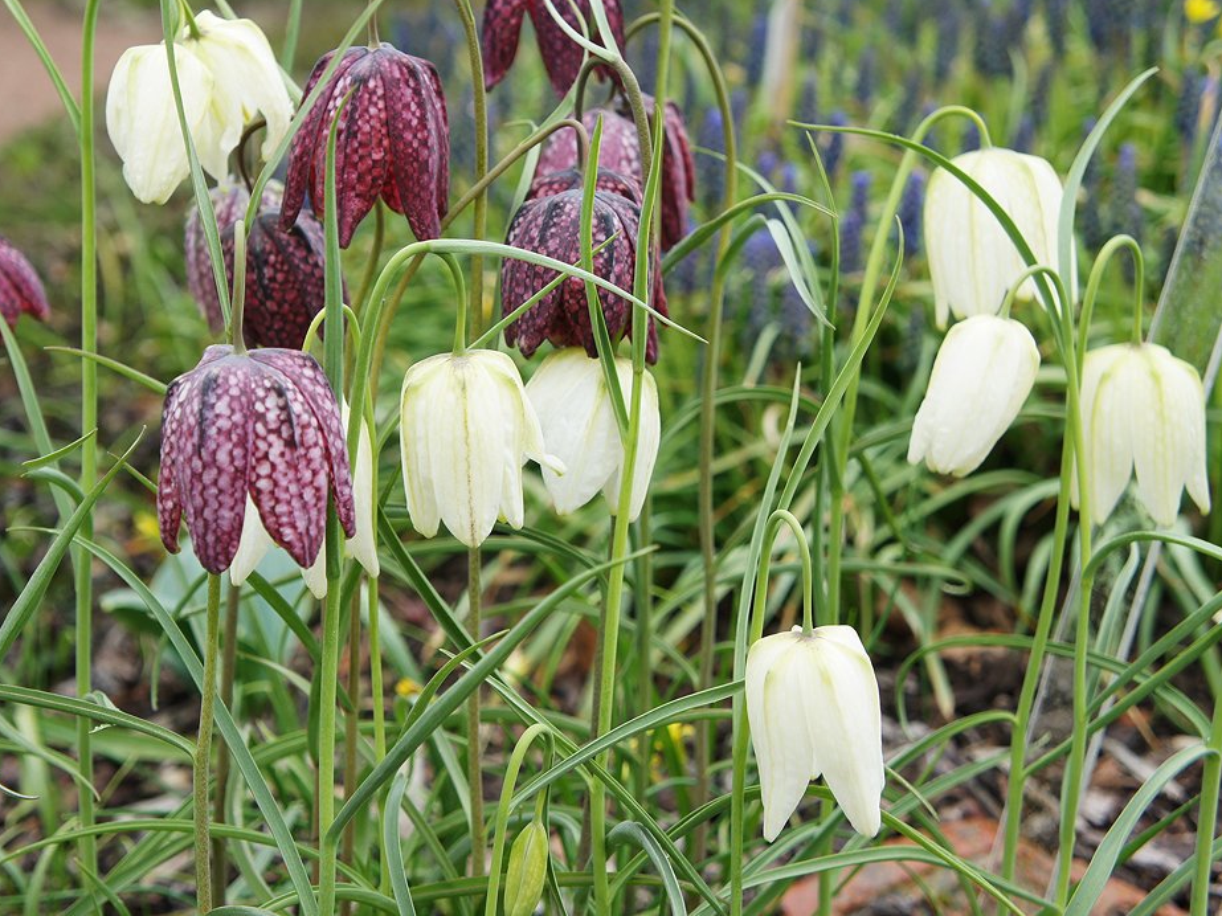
Query: Wider than 1 centimetre? I mean the white bell-shaped flower at x=814, y=724.
(A) No
(B) Yes
Result: (B) Yes
Query: Ignore everything else; how wide is the nodding flower bell at x=250, y=462, in cm?
Result: 3.4 centimetres
Query: What is the real-world size of the white bell-shaped flower at x=814, y=724 at its longest?
(A) 3.9 centimetres
(B) 8.0 centimetres
Result: (A) 3.9 centimetres
